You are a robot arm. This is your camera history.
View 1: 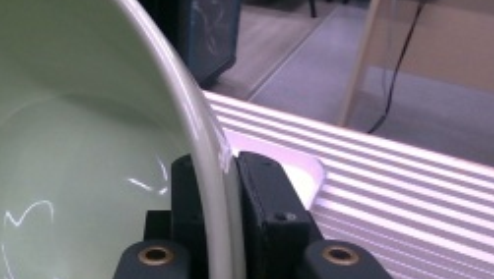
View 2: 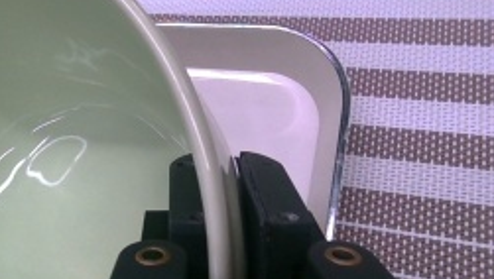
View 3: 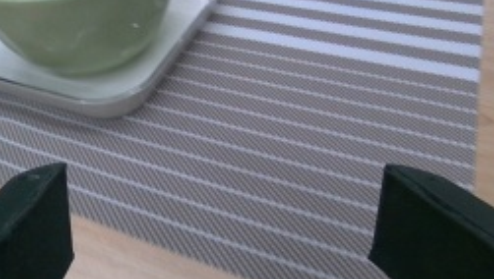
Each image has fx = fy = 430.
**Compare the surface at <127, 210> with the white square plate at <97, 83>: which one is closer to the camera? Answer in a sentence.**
Pretty sure it's the surface at <127, 210>.

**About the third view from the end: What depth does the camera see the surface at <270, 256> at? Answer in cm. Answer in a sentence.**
That's 7.5 centimetres.

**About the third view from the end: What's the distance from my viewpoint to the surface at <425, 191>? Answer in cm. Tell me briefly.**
Estimated at 43.1 centimetres.

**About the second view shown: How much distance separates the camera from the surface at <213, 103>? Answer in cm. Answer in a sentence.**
It's roughly 15.9 centimetres from the lens.

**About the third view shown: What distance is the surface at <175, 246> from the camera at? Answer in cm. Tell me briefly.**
17.4 centimetres, roughly.

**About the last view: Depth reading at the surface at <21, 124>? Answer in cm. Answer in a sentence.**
The depth is 22.1 centimetres.

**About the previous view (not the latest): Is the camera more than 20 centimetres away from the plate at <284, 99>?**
no

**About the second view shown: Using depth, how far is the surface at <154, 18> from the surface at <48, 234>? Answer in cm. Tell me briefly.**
About 10.4 centimetres, straight-line.

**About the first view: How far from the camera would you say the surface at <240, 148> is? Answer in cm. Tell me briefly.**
Close to 43.5 centimetres.

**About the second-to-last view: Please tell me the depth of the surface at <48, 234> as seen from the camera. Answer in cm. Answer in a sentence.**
Its depth is about 14.9 centimetres.

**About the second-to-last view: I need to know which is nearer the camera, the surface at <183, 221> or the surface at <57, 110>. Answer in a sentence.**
The surface at <183, 221> is nearer the lens.

